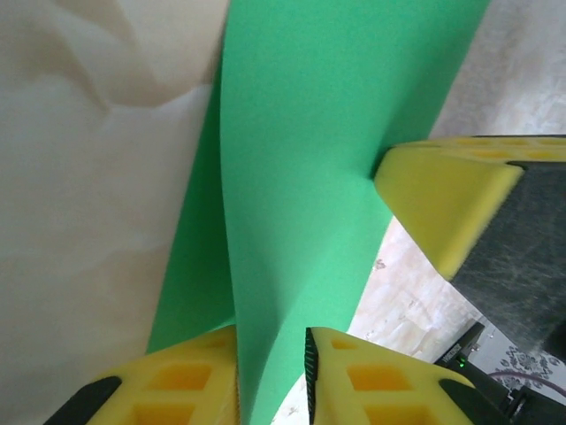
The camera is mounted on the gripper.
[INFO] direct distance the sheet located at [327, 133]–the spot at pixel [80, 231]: 6.3 cm.
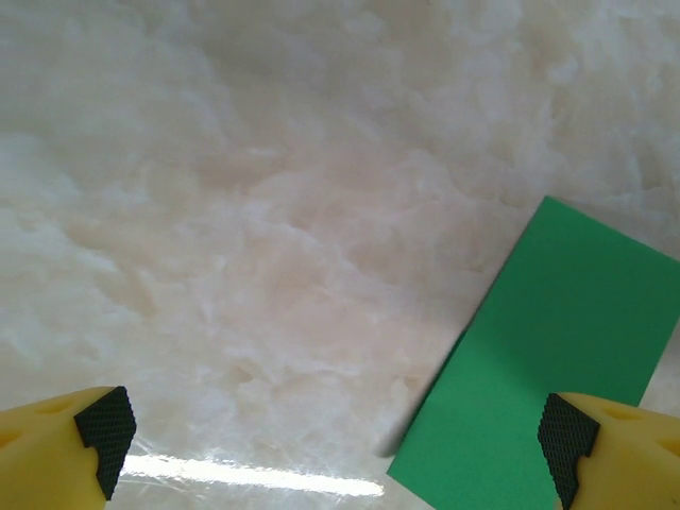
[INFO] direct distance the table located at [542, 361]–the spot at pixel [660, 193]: 16.4 cm.
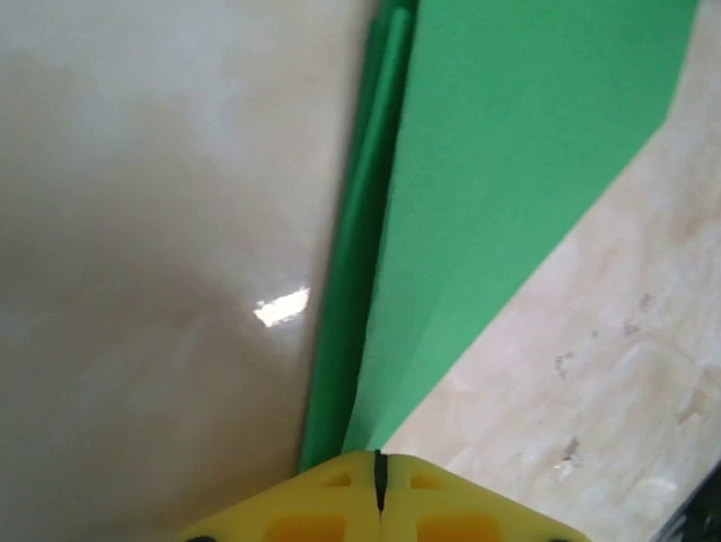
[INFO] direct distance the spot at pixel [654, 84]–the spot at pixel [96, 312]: 13.4 cm.
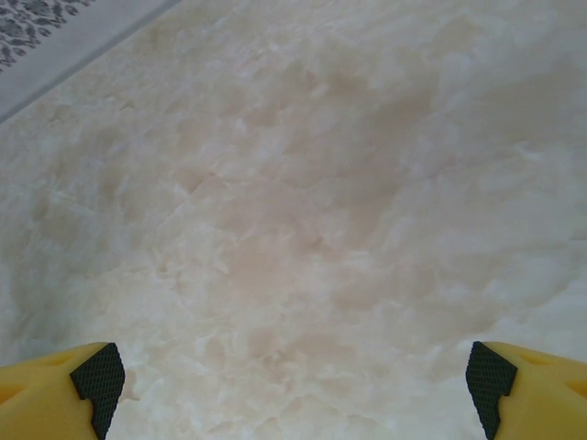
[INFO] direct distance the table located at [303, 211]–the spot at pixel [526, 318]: 15.9 cm.
